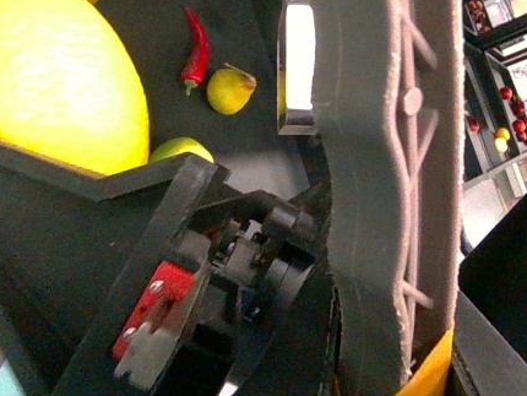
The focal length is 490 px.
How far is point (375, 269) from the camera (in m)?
0.059
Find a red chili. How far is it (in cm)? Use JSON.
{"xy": [201, 52], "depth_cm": 74.9}
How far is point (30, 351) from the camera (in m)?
0.103
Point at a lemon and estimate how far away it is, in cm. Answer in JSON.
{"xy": [33, 76], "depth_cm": 11.9}
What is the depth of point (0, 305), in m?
0.105
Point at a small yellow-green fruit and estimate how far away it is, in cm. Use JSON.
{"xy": [229, 88], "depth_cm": 73.5}
